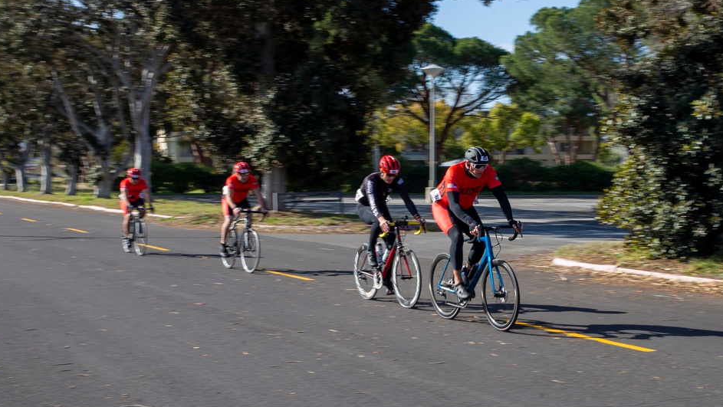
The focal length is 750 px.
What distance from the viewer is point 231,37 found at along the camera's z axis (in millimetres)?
21509

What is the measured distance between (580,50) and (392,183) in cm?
4088

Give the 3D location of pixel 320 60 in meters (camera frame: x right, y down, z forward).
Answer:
(-1.19, -4.11, 21.57)

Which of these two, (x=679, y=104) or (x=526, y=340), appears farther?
(x=679, y=104)

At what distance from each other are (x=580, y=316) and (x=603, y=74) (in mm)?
5512

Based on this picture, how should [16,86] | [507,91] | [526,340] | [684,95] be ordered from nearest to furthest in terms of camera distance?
[526,340] → [684,95] → [16,86] → [507,91]

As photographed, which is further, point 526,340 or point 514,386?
point 526,340

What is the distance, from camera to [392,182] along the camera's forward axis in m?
8.97

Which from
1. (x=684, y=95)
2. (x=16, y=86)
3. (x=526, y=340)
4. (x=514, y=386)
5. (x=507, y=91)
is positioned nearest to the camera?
(x=514, y=386)

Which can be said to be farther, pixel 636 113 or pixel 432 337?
pixel 636 113

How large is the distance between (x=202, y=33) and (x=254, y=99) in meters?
2.37

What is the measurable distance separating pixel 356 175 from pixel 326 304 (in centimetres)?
1478

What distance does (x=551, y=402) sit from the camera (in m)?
5.21

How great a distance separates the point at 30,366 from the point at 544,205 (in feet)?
94.6

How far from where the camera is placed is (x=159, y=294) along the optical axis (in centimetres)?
979

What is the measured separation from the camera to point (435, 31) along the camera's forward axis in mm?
53154

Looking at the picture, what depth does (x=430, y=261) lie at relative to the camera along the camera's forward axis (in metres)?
13.5

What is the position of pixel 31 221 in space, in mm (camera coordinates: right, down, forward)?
(-10029, 559, 22727)

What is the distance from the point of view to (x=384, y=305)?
9.12 m

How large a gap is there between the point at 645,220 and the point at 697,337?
15.8ft

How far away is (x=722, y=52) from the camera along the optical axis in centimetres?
1113

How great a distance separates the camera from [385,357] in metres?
6.50

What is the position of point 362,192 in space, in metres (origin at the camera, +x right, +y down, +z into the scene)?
(0.01, -0.13, 9.16)
